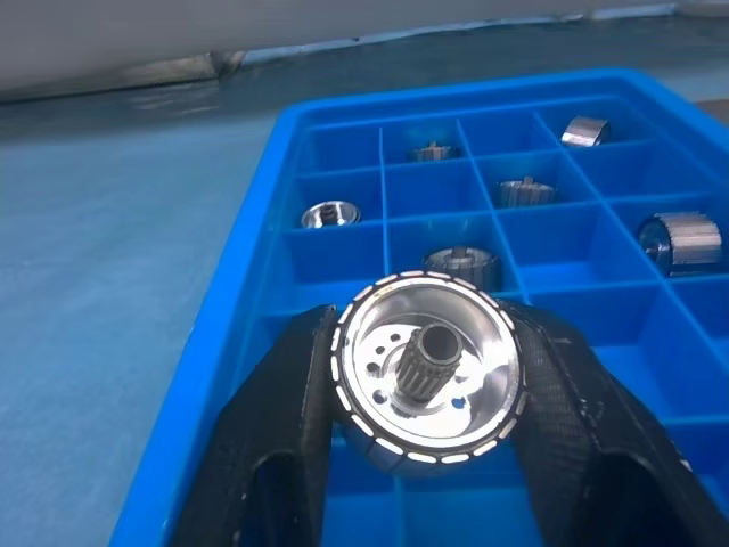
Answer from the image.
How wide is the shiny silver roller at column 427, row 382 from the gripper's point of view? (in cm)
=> 4 centimetres
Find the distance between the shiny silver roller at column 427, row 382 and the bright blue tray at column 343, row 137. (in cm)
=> 25 centimetres
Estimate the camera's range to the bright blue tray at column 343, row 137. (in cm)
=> 30 centimetres
